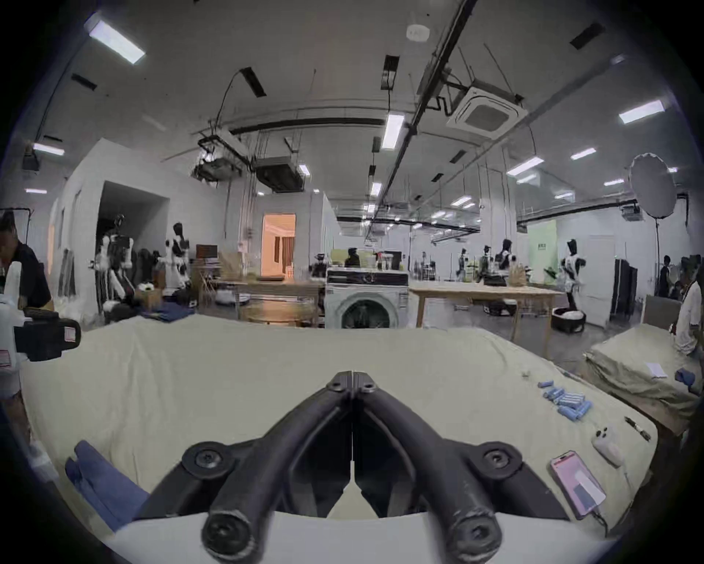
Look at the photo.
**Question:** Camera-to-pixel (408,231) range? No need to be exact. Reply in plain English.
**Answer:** 8.2 m, roughly.

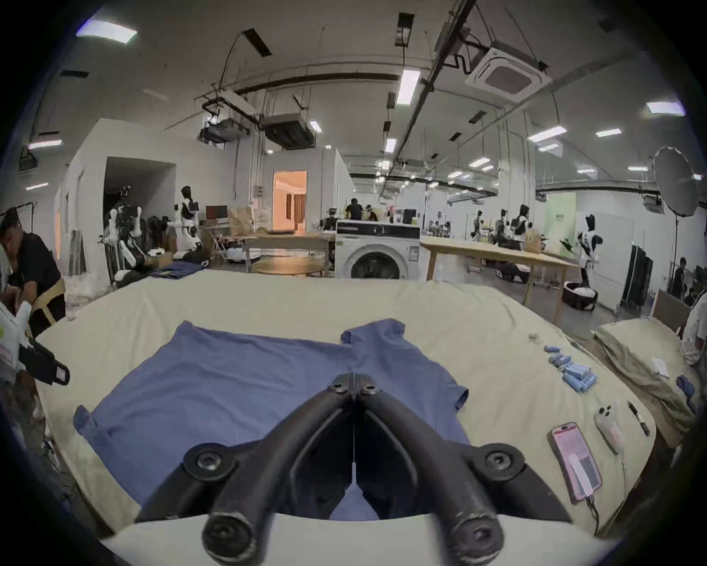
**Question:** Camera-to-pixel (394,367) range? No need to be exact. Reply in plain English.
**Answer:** 0.4 m, roughly.

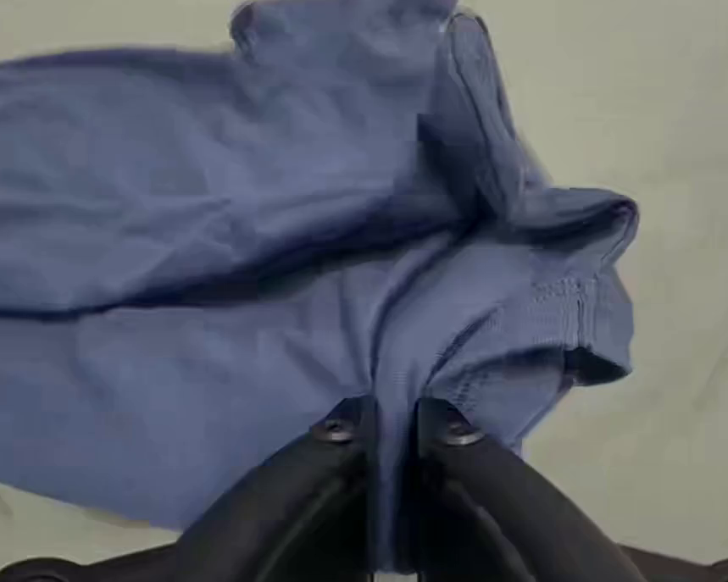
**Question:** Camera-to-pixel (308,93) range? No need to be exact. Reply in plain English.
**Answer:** 0.2 m, roughly.

